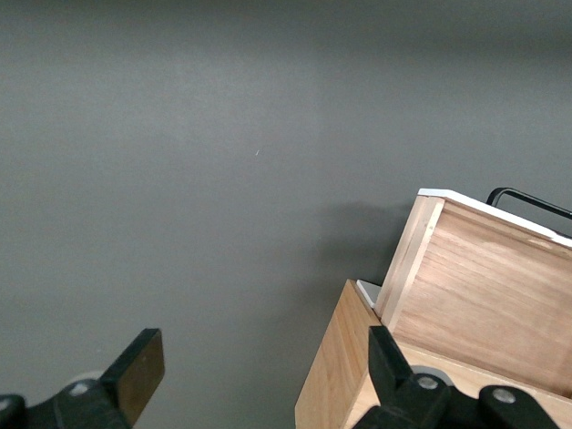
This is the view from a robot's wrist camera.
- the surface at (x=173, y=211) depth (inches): 22
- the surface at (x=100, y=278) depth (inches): 23
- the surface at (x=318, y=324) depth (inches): 24
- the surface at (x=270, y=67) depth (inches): 21
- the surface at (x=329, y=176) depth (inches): 22
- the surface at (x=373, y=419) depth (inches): 3
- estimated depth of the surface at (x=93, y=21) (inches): 21
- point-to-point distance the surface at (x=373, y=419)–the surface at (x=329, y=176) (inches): 20
